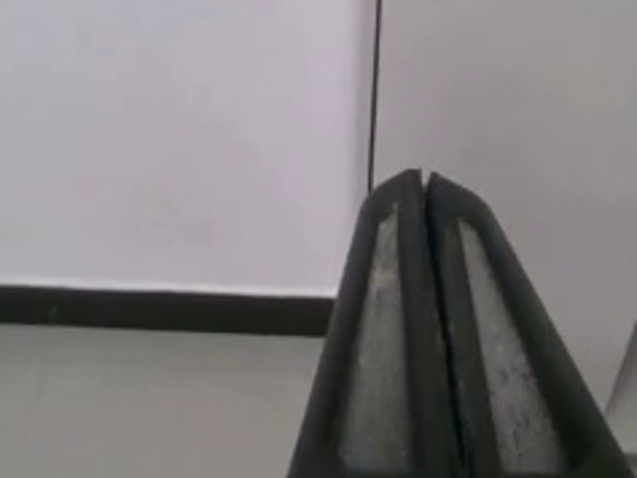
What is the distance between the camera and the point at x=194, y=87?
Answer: It's roughly 98 centimetres from the lens.
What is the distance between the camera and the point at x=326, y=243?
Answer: It's roughly 113 centimetres from the lens.
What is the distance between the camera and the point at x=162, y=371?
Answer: It's roughly 119 centimetres from the lens.
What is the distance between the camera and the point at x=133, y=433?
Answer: It's roughly 113 centimetres from the lens.
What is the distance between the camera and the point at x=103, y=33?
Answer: It's roughly 94 centimetres from the lens.
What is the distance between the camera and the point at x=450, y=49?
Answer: It's roughly 60 centimetres from the lens.
